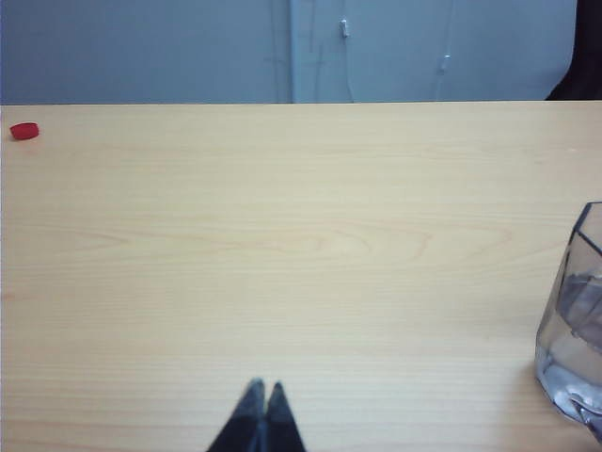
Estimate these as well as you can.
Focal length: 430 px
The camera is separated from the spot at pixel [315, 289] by 320 mm.
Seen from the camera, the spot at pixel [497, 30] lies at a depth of 1670 mm.
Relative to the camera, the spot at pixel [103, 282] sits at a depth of 328 mm.
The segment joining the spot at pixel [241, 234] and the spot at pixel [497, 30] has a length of 1698 mm.
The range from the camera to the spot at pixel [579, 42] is 1444 mm.
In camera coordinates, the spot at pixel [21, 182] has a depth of 466 mm.
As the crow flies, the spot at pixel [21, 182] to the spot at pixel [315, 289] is 363 mm.
